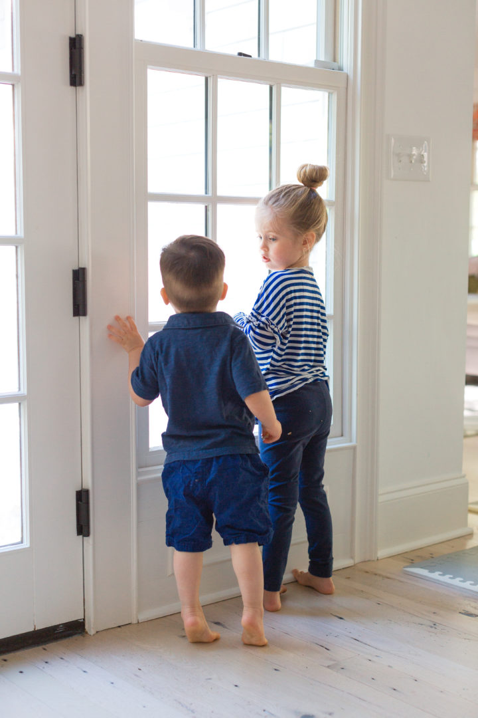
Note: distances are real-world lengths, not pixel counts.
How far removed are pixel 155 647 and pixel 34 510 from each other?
450 millimetres

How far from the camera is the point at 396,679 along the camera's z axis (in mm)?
1796

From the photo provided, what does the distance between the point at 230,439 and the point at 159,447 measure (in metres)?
0.33

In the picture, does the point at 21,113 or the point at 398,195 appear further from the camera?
the point at 398,195

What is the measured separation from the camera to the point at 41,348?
1.92 m

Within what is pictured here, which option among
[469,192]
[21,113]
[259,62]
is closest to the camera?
[21,113]

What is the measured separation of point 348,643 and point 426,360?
3.60 feet

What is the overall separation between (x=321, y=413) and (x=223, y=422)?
0.41 meters

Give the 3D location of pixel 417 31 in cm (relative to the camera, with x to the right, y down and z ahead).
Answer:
(58, -106, 256)

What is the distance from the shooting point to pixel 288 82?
2320 millimetres

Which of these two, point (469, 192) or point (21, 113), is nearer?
point (21, 113)

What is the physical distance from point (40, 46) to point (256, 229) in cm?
72

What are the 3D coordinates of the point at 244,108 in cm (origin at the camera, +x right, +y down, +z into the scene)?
(2, -71, 225)

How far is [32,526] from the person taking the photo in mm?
1938

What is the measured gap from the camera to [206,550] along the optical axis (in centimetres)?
202

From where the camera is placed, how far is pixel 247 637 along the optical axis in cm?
195

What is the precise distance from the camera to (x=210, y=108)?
85.1 inches

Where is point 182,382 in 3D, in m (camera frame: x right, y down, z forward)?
(-0.13, 0.06, 1.88)

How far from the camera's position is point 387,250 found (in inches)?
101

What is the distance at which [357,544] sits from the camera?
258 cm

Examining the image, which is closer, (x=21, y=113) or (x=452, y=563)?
(x=21, y=113)

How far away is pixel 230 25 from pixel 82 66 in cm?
53

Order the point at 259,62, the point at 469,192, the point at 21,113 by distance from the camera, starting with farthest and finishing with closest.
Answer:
the point at 469,192
the point at 259,62
the point at 21,113
